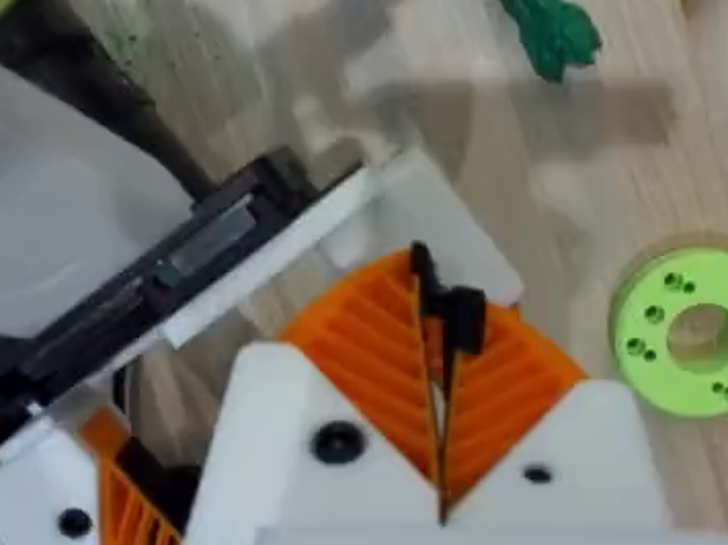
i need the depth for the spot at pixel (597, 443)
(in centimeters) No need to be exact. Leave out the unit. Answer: 15
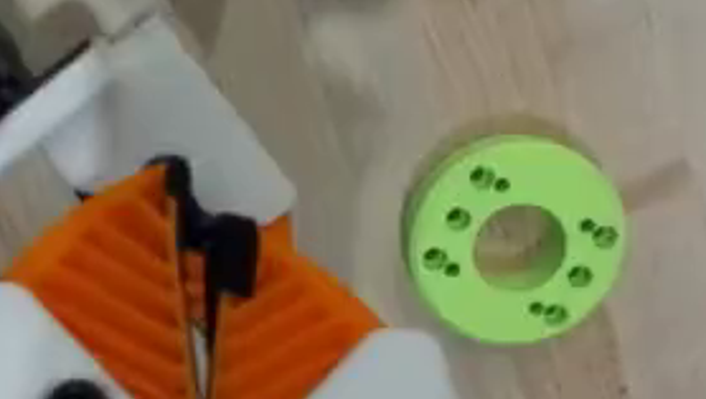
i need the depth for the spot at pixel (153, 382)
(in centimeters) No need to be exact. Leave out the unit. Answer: 15
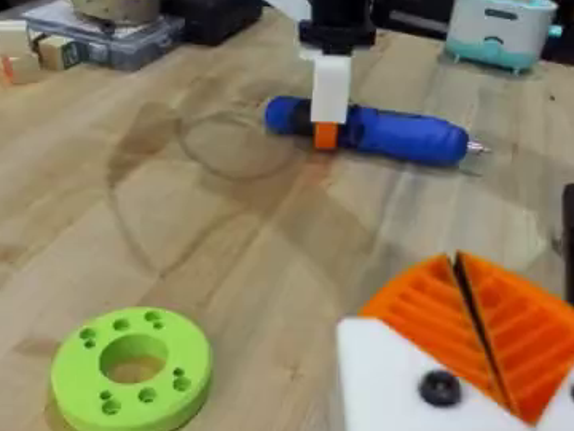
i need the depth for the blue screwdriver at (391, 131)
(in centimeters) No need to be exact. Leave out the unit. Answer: 56
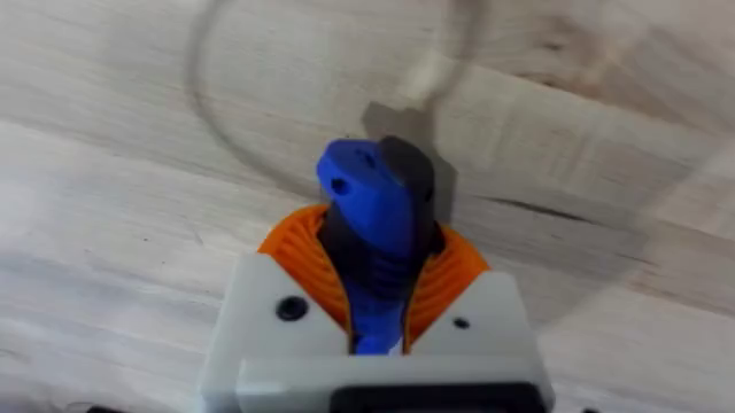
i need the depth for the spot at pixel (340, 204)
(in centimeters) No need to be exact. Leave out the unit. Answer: 17
